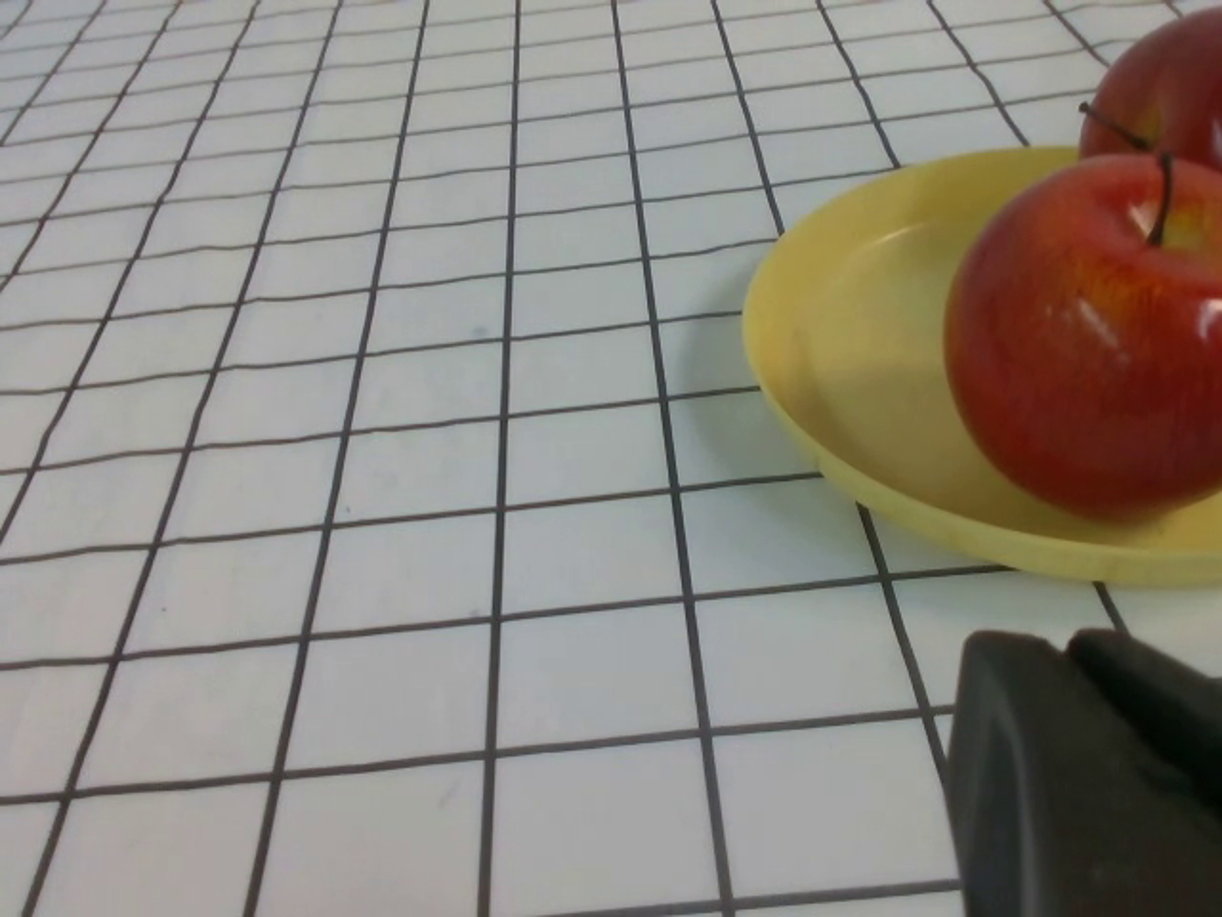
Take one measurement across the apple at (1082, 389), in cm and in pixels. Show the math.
True size ≈ 8.0 cm
Endpoints: (1082, 163), (1082, 516)
Apparent size = 516 - 163 = 353 px
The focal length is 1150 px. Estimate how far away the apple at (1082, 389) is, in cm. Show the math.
Depth = focal length × true size / apparent size = 1150 × 8.0 / 353 = 26.1 cm
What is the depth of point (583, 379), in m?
0.353
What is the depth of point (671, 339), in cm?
36.2
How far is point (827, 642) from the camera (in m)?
0.268
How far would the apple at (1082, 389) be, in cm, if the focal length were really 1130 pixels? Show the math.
Depth = focal length × true size / apparent size = 1130 × 8.0 / 353 = 25.6 cm
